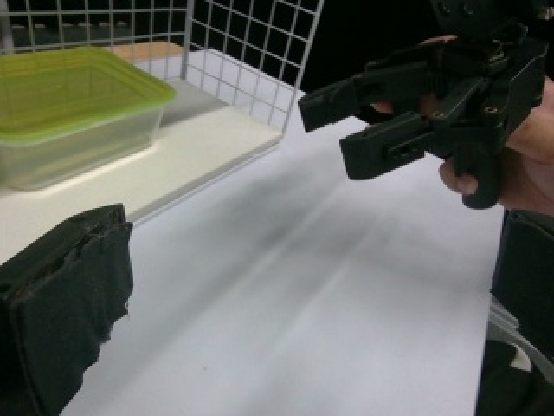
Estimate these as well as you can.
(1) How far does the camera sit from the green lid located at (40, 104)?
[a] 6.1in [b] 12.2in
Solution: [b] 12.2in
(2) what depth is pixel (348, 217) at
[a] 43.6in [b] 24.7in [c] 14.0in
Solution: [c] 14.0in
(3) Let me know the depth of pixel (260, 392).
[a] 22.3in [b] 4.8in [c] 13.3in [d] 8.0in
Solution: [d] 8.0in
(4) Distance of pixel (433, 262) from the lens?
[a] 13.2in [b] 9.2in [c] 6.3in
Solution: [a] 13.2in
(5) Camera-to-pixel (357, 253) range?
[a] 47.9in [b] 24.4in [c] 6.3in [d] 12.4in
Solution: [d] 12.4in
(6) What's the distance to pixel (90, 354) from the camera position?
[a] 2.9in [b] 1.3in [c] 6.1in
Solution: [a] 2.9in
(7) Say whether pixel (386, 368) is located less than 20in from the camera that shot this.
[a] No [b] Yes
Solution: [b] Yes
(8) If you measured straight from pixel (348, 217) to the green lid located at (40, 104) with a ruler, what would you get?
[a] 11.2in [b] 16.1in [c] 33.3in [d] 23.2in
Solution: [a] 11.2in
